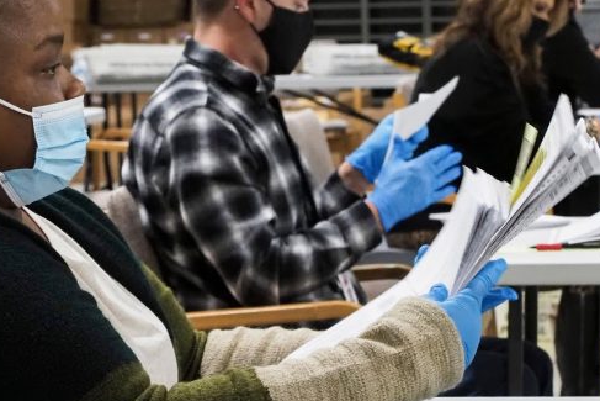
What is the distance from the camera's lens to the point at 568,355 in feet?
11.4

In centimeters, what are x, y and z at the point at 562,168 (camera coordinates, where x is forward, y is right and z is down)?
(141, 25, -3)

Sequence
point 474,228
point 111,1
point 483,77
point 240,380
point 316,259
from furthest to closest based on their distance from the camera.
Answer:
point 111,1, point 483,77, point 316,259, point 474,228, point 240,380

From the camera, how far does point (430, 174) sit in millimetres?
2591

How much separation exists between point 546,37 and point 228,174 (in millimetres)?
2077

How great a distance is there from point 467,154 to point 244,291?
5.03ft

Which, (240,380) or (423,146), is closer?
(240,380)

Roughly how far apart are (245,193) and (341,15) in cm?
977

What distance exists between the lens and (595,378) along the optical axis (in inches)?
131

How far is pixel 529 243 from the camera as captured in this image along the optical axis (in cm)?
243

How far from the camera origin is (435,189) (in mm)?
2633

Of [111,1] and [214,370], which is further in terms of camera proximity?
[111,1]

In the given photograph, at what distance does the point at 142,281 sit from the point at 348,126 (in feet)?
20.7

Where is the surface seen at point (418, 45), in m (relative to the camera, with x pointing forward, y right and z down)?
(6.08, 0.48, -0.63)

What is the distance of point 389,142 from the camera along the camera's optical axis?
276cm

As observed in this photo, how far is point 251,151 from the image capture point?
2.43 meters

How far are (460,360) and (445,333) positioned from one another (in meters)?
0.03

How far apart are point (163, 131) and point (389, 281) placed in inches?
39.5

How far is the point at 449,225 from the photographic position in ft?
5.00

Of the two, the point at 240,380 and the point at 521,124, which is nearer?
the point at 240,380

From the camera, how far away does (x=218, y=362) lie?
167 cm

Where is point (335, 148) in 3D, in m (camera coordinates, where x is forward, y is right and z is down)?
(7.70, 0.18, -0.27)

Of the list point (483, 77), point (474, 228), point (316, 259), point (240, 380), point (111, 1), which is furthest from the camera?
point (111, 1)
